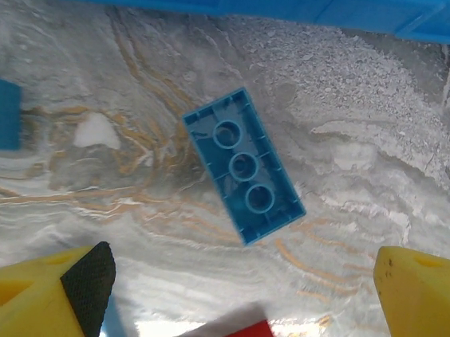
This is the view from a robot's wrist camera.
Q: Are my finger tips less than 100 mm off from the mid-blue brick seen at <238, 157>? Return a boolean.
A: True
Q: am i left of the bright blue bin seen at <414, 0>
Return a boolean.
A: True
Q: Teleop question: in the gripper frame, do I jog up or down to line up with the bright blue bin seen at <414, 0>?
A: Shift up.
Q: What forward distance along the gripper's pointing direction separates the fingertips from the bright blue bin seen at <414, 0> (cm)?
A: About 6.1 cm, forward only.
